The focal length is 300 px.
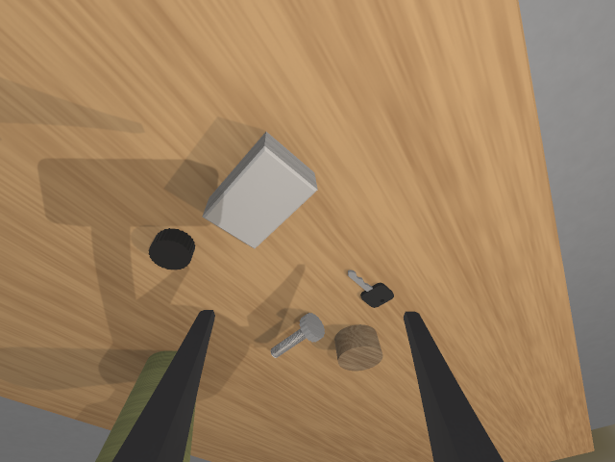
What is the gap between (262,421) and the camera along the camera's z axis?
0.402 meters

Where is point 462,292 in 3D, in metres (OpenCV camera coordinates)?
(0.137, 0.054, 0.266)

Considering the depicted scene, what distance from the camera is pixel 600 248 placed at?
1451 mm

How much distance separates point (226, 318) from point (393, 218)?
16.6 centimetres

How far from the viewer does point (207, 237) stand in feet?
0.687

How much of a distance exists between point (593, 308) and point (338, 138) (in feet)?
7.689

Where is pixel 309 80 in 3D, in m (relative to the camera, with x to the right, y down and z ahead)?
(0.001, -0.077, 0.153)

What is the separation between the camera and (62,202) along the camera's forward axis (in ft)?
0.609

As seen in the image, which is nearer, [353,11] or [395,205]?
[353,11]

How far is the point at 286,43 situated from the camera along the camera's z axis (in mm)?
143

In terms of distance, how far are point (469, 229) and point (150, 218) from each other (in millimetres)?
225

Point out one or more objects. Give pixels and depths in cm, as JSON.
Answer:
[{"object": "key", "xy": [373, 292], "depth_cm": 25.2}, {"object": "block", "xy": [260, 192], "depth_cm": 16.4}, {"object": "bolt", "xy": [307, 330], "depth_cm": 25.0}, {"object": "cylinder", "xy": [357, 347], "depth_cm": 26.7}, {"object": "cap", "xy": [172, 249], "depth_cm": 19.8}]

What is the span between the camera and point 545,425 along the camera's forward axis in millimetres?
489

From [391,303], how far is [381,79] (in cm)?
18.6

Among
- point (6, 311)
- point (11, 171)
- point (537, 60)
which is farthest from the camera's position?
point (537, 60)

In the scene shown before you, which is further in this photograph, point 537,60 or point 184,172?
point 537,60

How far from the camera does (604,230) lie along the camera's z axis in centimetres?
137.9

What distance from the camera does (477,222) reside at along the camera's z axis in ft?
0.717
